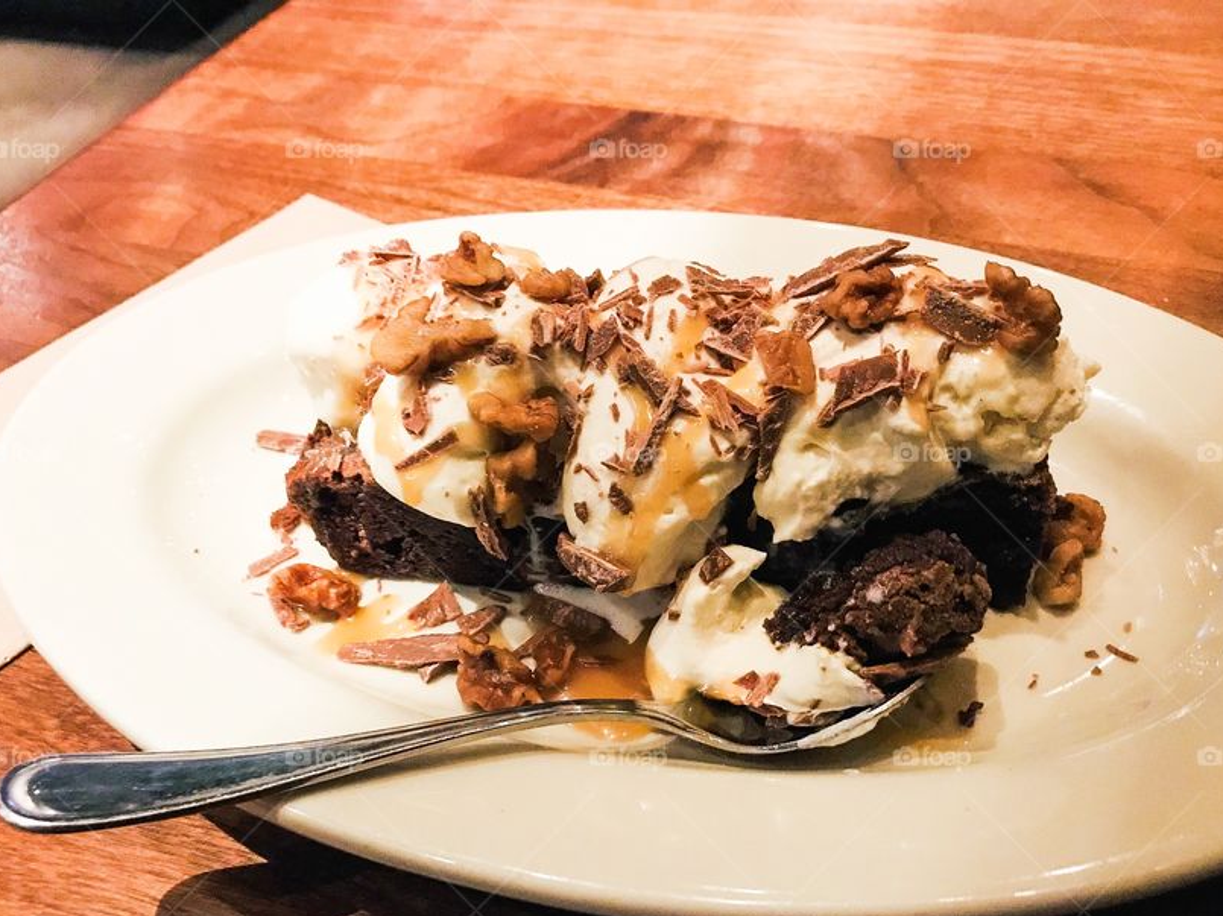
The toasted walnut @ column 427, row 339 appears at a camera distance of 13 in.
The camera is separated from the chocolate shaving @ column 837, row 266 by 13 in.
A straight line from the silver spoon @ column 345, row 755 to the brownie piece @ column 948, row 509 would be 5 in long.
